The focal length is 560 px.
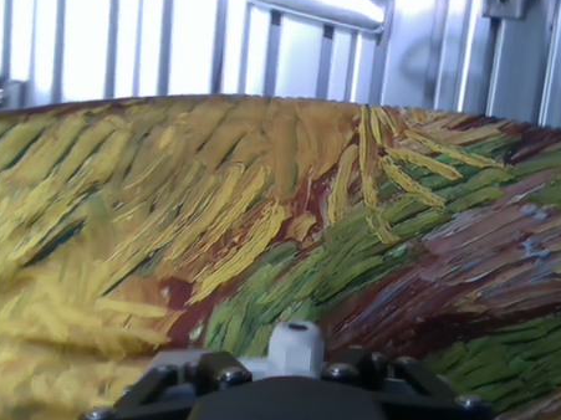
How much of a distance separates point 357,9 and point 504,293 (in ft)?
0.799

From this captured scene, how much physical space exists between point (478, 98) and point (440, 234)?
0.105m

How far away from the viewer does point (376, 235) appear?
0.433 metres

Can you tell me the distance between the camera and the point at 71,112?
417mm

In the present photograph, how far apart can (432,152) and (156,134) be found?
20.9cm

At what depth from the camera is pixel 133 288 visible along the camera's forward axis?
447mm

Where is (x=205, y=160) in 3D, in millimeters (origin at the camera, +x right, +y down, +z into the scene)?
(-57, -38, 430)

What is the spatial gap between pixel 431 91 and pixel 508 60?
6.0 cm

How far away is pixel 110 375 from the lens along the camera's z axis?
45.6 cm

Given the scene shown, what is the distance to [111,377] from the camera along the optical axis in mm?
456

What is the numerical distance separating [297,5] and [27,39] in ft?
0.674

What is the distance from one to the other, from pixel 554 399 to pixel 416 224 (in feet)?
0.581

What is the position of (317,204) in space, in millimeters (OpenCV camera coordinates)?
(29, -4, 432)

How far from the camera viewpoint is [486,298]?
17.06 inches

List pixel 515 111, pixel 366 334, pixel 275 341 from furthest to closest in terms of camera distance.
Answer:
pixel 366 334 > pixel 515 111 > pixel 275 341

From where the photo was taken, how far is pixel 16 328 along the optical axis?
1.491 feet

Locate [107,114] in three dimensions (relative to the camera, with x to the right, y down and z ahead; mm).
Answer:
(-128, -70, 419)

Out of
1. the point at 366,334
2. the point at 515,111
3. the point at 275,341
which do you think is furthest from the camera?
the point at 366,334

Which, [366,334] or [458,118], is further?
[366,334]

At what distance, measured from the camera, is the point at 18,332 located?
1.492 feet

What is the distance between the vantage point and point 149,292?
44.7 cm

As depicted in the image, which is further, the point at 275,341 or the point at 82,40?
the point at 82,40
